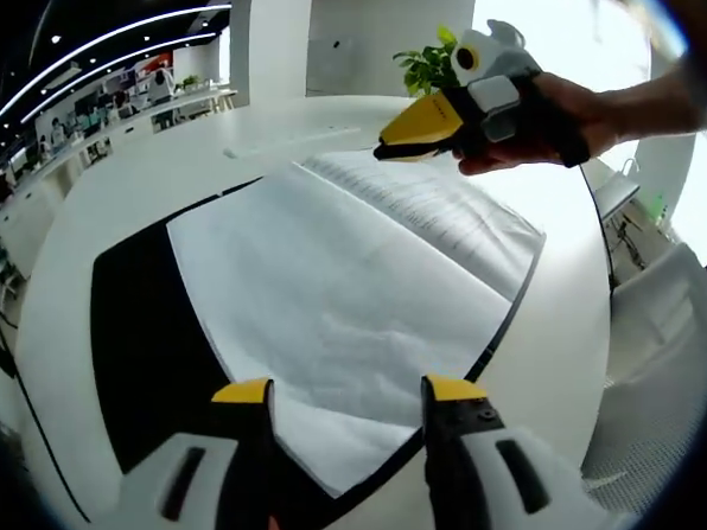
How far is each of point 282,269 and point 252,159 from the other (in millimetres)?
262

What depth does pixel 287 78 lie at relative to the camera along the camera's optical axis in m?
2.190

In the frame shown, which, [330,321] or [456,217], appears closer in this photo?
[330,321]

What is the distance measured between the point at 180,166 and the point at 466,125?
17.44 inches

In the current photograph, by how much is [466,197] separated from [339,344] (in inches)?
9.91

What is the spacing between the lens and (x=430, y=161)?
395 mm

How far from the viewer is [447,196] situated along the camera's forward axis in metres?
0.287

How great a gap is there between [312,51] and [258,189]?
11.937ft

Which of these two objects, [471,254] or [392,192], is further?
[392,192]

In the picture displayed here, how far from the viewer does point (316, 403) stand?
0.392 ft

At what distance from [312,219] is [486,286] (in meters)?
0.166

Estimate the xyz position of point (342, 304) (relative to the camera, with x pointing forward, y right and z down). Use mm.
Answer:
(167, -8, 26)

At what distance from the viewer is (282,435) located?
0.342ft

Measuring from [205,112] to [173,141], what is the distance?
365.0 cm

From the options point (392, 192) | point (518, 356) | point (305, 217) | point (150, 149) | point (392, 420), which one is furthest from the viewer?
point (150, 149)

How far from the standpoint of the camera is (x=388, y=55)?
2.030 m

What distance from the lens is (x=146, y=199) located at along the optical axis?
0.855 ft

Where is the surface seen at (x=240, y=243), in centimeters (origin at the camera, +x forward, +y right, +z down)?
(20.4, -10.0, -1.9)

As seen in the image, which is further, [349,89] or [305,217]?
[349,89]

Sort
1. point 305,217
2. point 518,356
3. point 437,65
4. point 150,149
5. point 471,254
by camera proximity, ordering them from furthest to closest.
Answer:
1. point 437,65
2. point 150,149
3. point 305,217
4. point 471,254
5. point 518,356

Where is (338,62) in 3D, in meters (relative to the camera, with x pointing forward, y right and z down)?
(2.411, -0.169, -2.585)

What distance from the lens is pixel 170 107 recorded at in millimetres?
1397

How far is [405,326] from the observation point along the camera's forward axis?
157 millimetres
